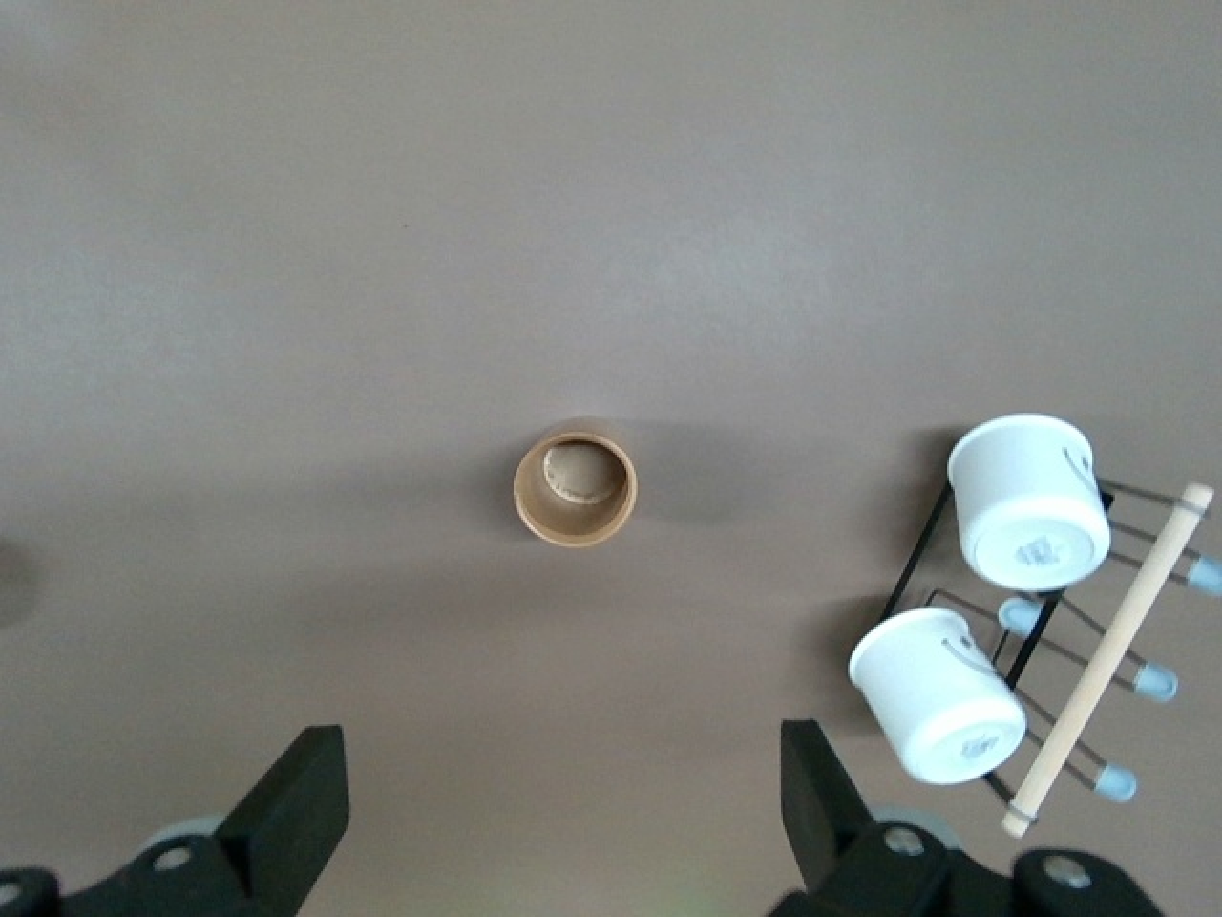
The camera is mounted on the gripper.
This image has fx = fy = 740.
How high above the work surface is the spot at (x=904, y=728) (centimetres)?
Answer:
15.1 cm
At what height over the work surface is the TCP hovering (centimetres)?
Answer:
45.5 cm
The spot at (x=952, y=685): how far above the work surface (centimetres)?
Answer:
15.3 cm
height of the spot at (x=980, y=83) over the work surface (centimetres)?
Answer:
0.0 cm
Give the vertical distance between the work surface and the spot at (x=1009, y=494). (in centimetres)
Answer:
14.6 cm
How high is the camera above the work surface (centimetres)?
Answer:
60.7 cm
